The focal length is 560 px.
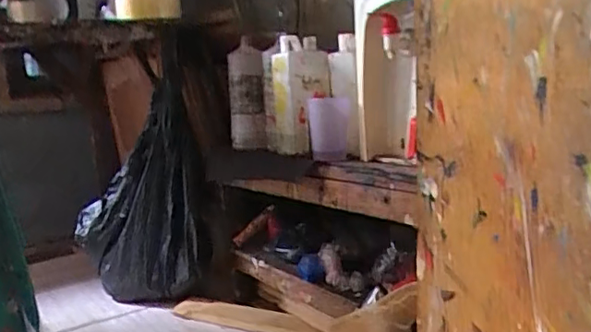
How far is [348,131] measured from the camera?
1.068 metres

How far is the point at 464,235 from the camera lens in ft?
1.523

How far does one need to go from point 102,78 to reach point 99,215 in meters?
0.497

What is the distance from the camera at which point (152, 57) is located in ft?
4.096

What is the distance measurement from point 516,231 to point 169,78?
0.972 metres

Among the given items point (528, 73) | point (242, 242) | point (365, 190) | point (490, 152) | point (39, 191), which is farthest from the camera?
point (39, 191)

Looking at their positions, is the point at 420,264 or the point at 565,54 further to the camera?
the point at 420,264

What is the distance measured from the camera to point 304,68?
1071 mm

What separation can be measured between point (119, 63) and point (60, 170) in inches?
21.48

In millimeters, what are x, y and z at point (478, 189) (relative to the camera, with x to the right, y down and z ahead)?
(142, 18, 433)

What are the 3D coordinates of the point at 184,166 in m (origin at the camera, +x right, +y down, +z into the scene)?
(-0.246, 0.001, 1.237)

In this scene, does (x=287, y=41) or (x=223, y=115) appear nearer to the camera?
(x=287, y=41)

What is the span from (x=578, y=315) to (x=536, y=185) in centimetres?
8.1

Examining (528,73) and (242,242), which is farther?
(242,242)

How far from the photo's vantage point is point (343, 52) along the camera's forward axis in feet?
3.383

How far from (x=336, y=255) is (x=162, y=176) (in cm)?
45.2

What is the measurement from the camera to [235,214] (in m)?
1.223

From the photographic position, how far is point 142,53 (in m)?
1.287

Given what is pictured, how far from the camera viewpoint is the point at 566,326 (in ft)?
1.064

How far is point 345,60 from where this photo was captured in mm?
1073

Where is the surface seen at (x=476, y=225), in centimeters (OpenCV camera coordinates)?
(14.3, 4.7, 43.9)

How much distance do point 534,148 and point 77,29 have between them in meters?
1.021

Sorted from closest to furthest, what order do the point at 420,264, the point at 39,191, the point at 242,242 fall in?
the point at 420,264 < the point at 242,242 < the point at 39,191
